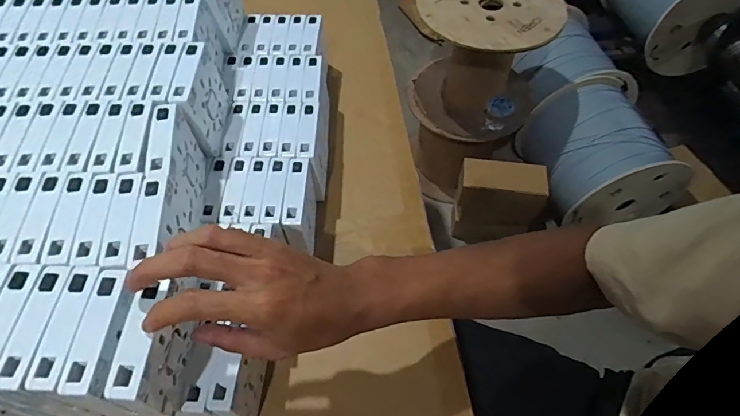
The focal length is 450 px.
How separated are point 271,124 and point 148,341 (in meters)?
0.30

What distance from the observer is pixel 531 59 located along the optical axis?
1.35m

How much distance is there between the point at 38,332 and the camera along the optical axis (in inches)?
12.03

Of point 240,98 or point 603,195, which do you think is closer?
point 240,98

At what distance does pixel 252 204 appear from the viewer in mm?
466

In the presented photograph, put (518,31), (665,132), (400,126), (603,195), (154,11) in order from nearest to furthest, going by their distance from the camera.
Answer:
1. (154,11)
2. (400,126)
3. (518,31)
4. (603,195)
5. (665,132)

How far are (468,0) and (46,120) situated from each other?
93.1 centimetres

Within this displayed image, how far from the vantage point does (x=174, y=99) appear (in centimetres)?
43.1

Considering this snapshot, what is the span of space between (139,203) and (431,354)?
0.30 meters

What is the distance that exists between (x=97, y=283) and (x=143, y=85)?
0.693 feet

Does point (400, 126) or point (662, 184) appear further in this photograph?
point (662, 184)

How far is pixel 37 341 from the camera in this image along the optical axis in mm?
302

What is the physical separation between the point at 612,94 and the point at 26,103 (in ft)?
4.29

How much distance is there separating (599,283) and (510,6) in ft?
2.87

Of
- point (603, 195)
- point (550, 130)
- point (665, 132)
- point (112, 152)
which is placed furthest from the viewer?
point (665, 132)

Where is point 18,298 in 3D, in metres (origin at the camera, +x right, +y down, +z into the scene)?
(-0.246, 0.064, 0.318)

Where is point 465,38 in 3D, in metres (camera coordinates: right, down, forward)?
(0.208, -0.370, 0.989)

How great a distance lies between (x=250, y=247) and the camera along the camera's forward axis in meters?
0.32

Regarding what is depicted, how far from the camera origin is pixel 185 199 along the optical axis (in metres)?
0.42

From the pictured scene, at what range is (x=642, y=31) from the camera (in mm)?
1727

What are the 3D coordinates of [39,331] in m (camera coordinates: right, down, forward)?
(-0.223, 0.083, 0.306)

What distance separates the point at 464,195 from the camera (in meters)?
1.18
